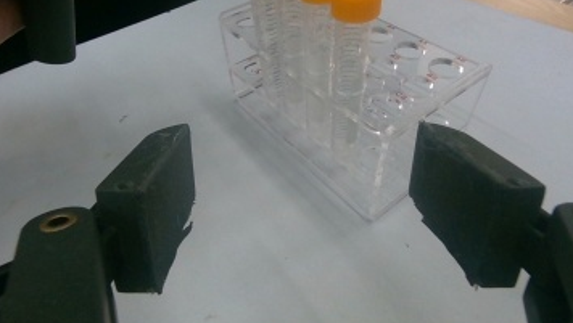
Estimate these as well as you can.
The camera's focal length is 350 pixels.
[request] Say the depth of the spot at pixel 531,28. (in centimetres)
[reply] 33.2 cm
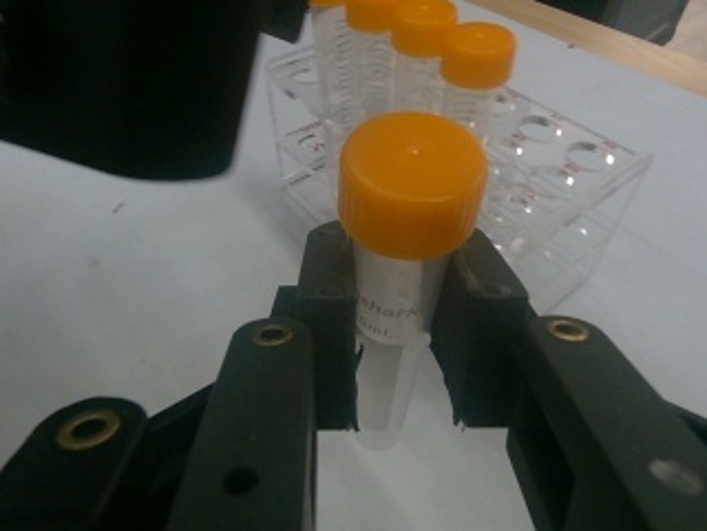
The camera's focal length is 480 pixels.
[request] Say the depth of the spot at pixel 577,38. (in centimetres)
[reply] 44.3 cm
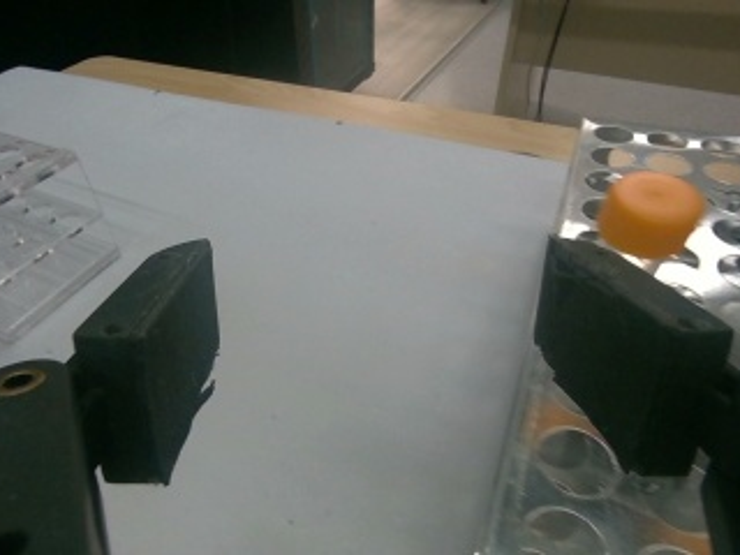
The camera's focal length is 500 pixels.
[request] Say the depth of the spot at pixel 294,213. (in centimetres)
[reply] 33.4 cm
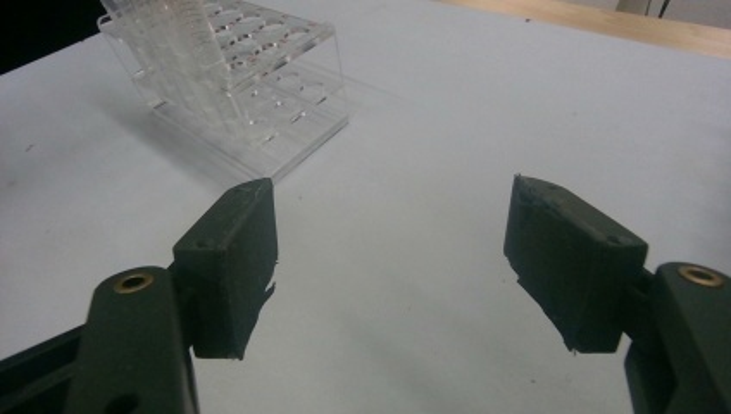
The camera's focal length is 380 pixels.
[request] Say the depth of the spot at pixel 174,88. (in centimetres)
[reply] 26.1 cm
